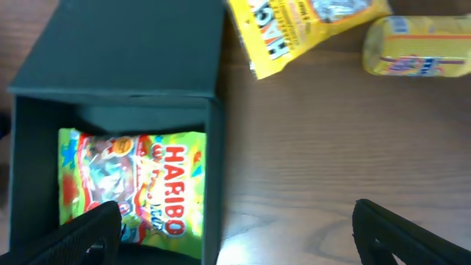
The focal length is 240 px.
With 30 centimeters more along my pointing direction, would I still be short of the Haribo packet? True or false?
False
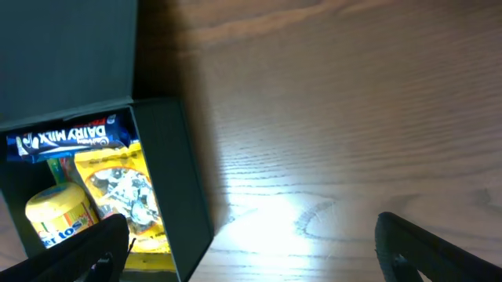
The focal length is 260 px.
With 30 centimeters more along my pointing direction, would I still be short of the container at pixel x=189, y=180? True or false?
False
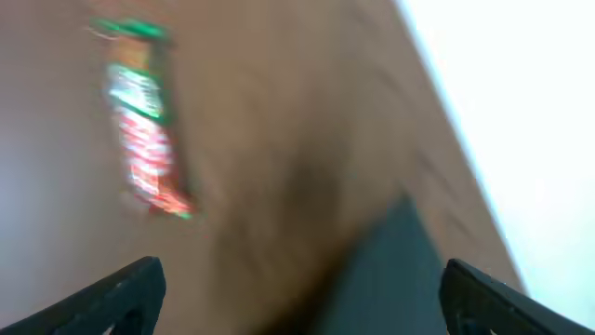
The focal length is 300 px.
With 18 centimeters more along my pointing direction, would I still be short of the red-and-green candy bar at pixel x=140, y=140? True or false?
False
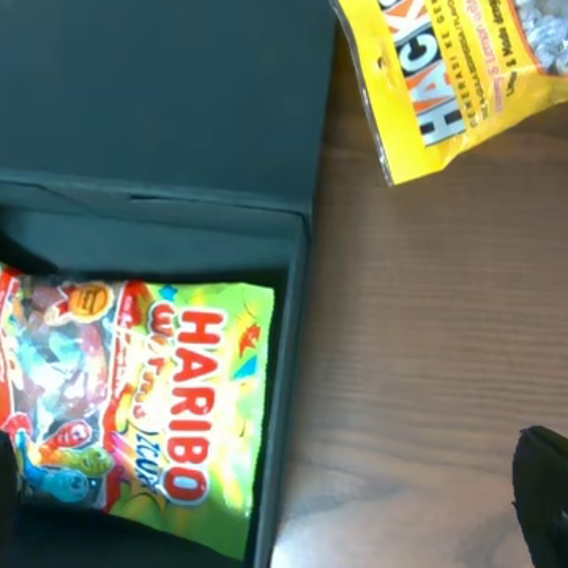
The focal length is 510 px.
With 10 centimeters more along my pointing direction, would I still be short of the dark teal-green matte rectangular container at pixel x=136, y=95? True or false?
True
